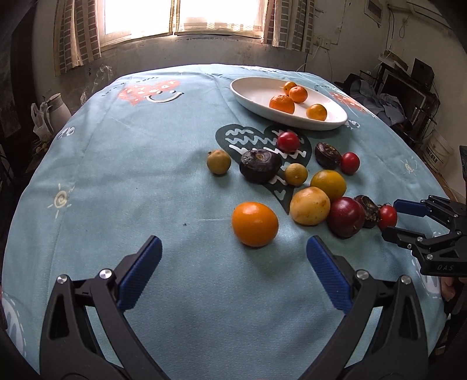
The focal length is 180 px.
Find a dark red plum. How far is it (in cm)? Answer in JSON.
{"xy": [346, 216], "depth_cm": 13.8}
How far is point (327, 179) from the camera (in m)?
0.17
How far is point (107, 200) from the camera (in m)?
0.15
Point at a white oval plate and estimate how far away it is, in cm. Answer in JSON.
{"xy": [251, 91], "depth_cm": 37.2}
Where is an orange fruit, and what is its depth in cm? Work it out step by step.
Position in the image: (254, 224)
Edge pixels: (231, 224), (278, 224)
Size in the image = 278 - 231 = 47 px
True size ≈ 3.7 cm
Depth = focal length × true size / size in the image = 180 × 3.7 / 47 = 14.2 cm
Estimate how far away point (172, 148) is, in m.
0.21
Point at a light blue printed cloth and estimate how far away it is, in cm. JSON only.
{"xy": [131, 175], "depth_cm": 17.8}
